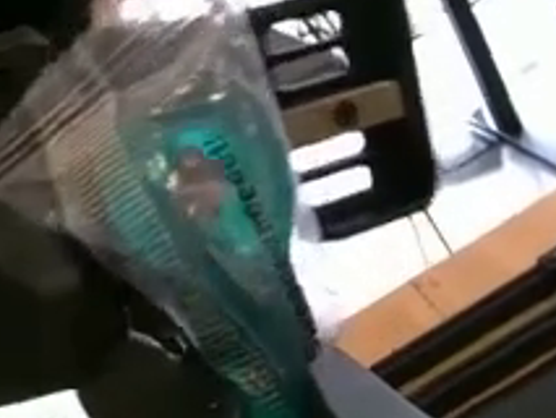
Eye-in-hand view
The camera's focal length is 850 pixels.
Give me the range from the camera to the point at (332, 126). 19.5 centimetres.
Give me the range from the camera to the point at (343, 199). 21.0 centimetres.
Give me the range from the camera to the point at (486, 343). 67.2 centimetres.
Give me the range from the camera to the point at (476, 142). 291.6 centimetres.
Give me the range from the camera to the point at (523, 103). 305.9 centimetres.
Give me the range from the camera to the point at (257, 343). 9.6 centimetres.
